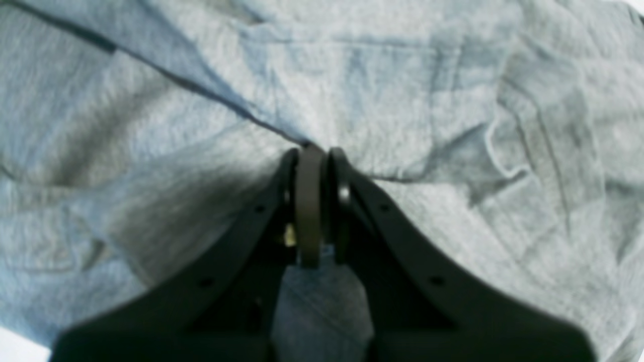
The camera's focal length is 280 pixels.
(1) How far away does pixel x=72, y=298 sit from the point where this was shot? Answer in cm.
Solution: 10.3
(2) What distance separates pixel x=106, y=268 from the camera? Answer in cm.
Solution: 10.4
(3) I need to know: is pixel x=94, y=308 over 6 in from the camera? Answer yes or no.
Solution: No
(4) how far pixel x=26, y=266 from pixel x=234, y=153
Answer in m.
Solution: 0.086
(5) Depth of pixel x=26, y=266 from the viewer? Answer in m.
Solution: 0.100
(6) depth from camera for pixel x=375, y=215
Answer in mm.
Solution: 79
